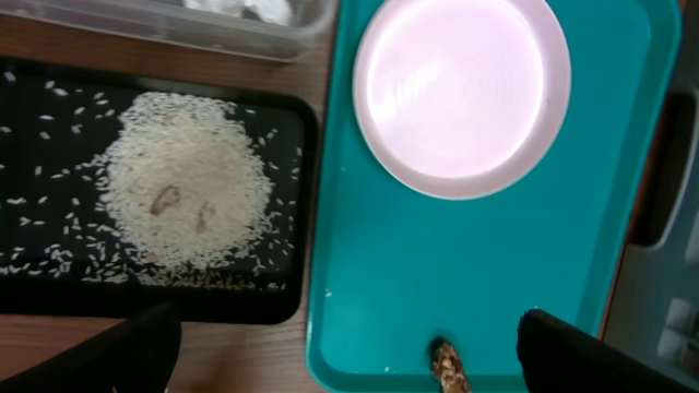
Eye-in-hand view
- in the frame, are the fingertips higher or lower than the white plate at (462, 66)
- Lower
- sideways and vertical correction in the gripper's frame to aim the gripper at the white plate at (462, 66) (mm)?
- Right by 96 millimetres; up by 40 millimetres
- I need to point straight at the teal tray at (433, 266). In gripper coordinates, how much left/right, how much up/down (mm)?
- Right by 80 millimetres; down by 139 millimetres
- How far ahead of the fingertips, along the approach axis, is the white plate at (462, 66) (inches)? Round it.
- 10 inches
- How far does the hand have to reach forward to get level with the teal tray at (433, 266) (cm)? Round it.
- 21 centimetres
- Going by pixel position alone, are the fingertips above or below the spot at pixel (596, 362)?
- Above
